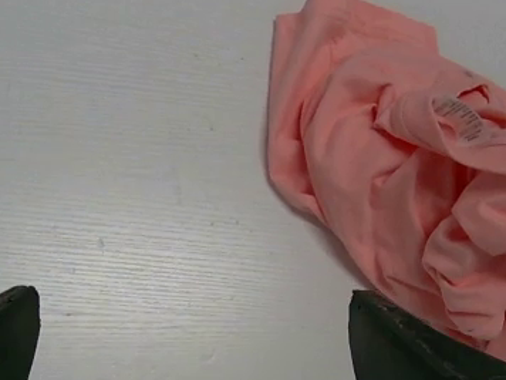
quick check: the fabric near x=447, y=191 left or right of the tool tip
Right, judging by the image.
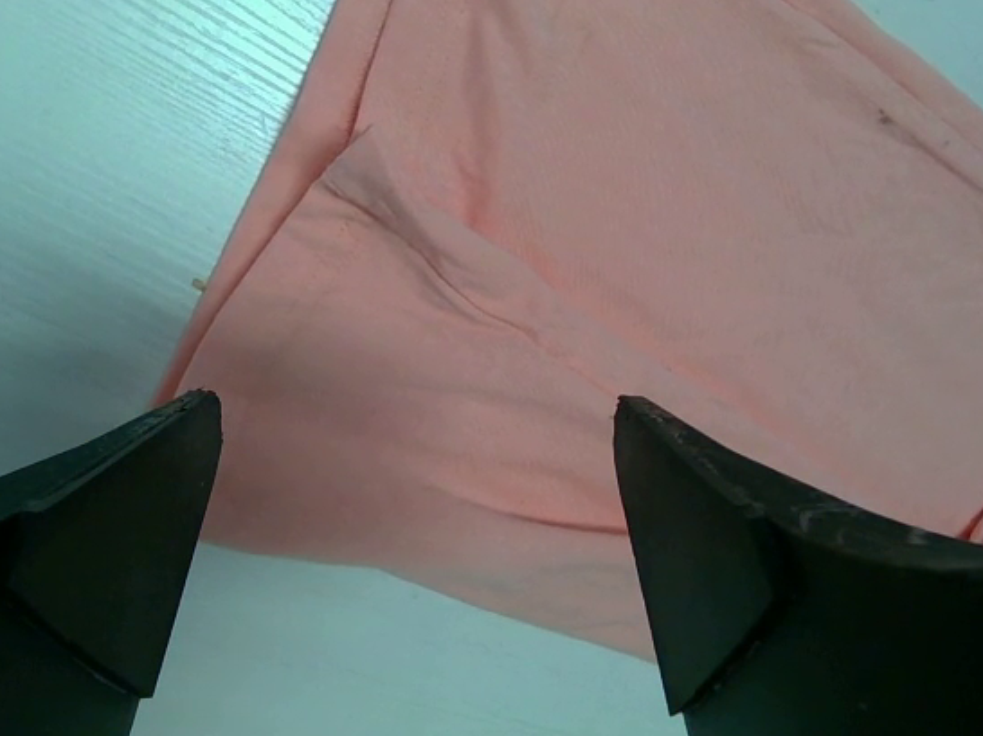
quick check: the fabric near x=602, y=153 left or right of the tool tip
Right, judging by the image.
